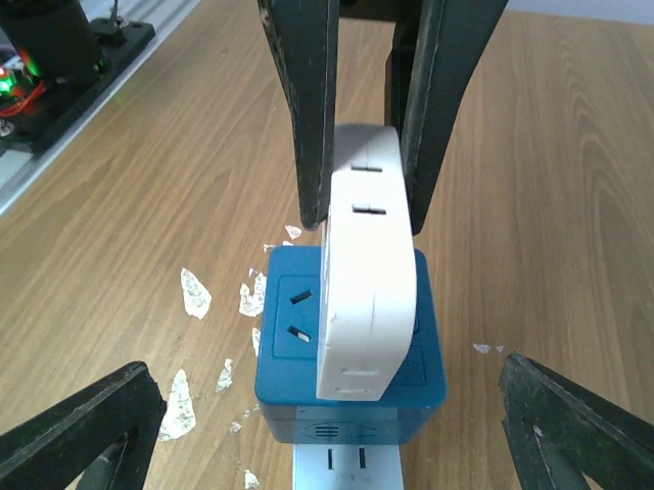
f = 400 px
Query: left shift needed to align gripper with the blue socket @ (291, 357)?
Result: yes
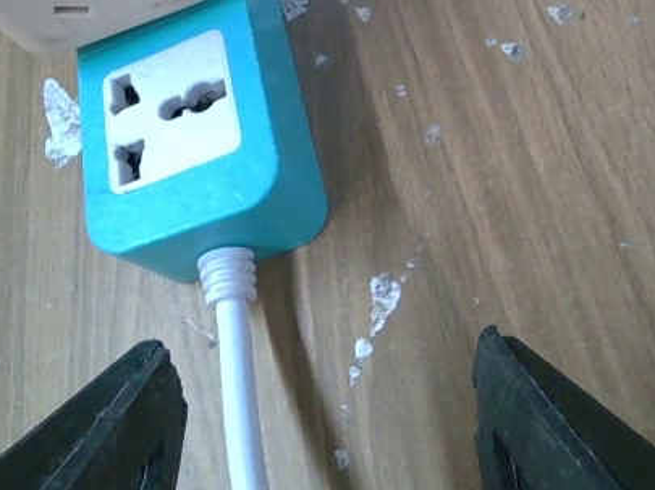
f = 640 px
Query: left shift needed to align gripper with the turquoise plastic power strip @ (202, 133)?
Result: yes
